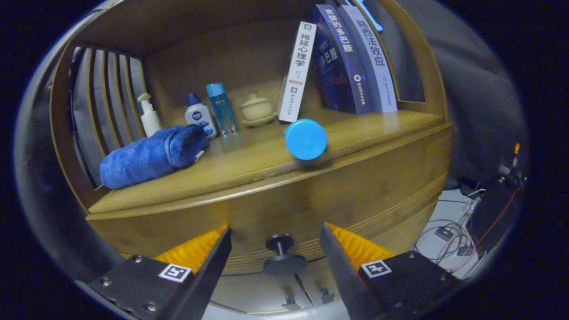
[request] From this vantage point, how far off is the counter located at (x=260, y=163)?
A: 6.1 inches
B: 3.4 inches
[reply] A
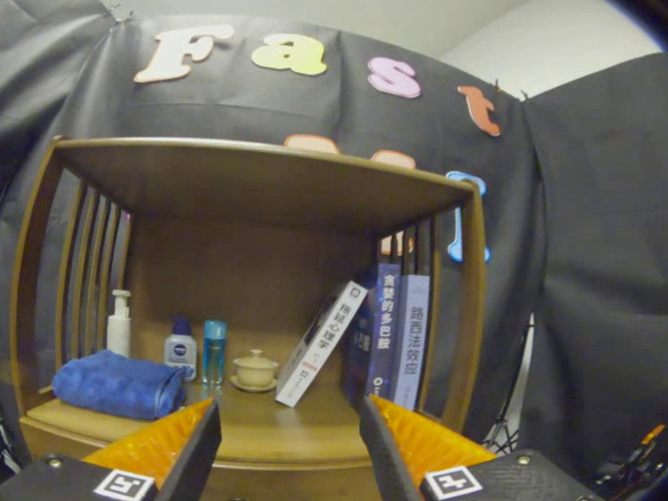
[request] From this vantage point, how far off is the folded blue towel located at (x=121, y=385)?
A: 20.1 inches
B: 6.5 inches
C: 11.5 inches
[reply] C
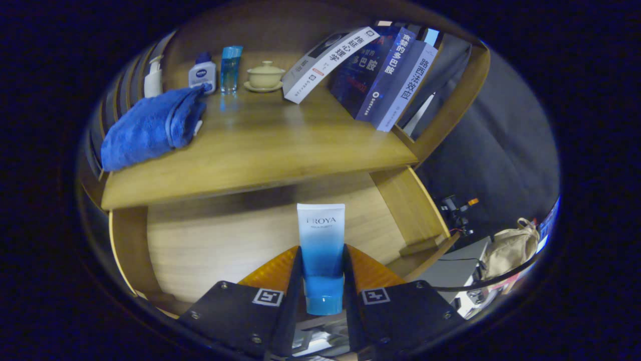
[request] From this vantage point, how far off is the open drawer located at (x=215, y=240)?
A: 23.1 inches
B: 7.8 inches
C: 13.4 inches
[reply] B
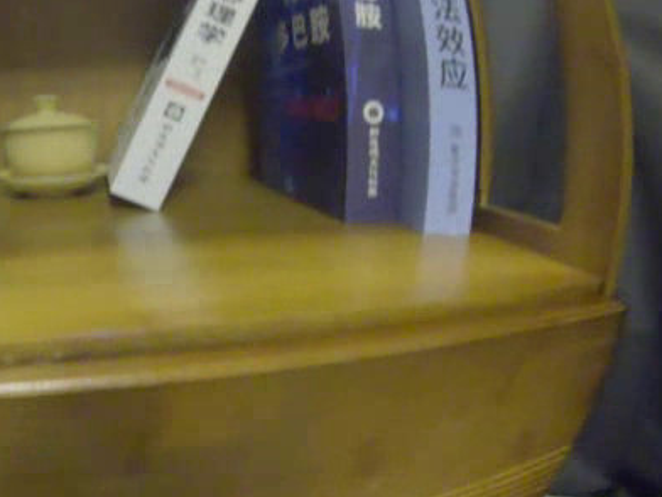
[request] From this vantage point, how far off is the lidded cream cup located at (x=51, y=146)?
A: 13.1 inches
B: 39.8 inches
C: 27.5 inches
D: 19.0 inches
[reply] A
